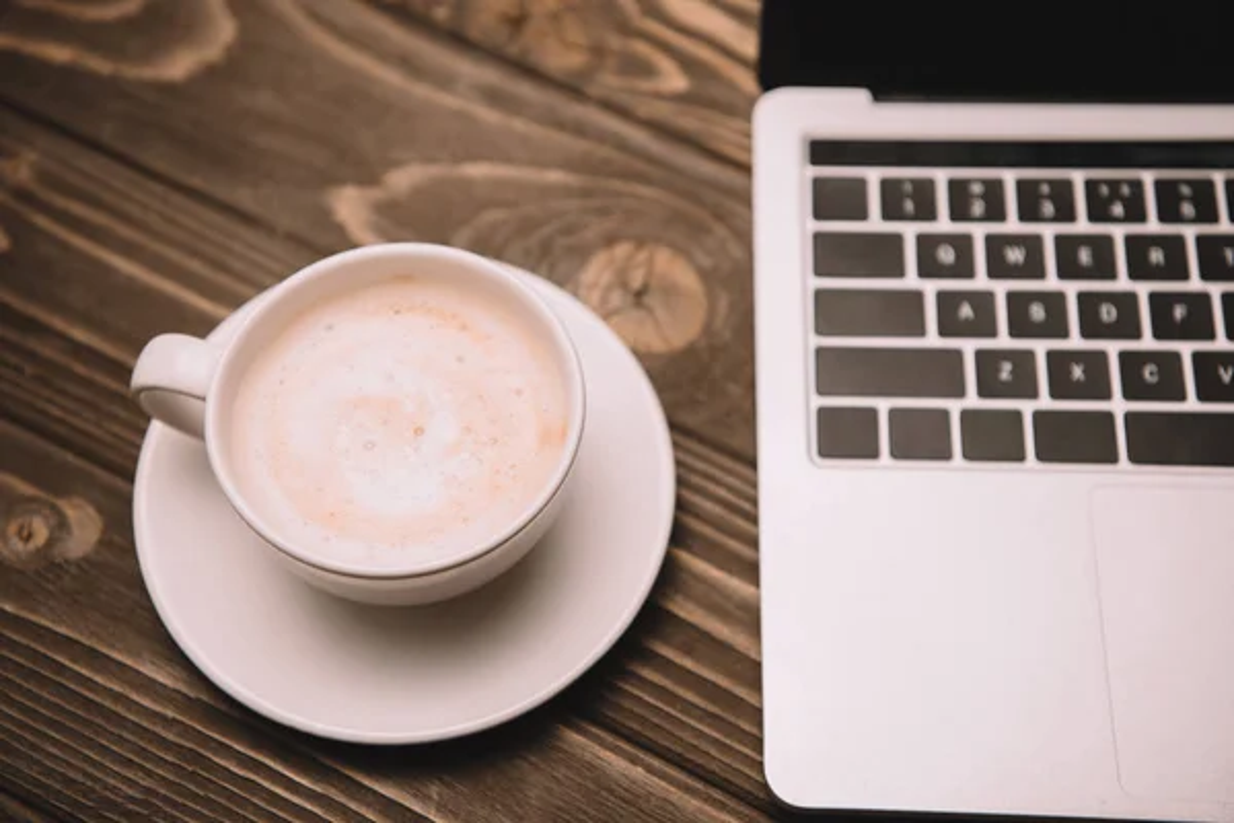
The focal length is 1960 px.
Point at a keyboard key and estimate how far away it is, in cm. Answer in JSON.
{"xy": [889, 371], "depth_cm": 54.4}
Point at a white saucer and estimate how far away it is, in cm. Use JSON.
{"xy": [418, 642], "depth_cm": 52.7}
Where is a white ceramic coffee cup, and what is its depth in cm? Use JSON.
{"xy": [216, 375], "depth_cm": 49.3}
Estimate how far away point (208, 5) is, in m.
0.62
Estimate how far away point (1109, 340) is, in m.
0.54
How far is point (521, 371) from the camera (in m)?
0.52
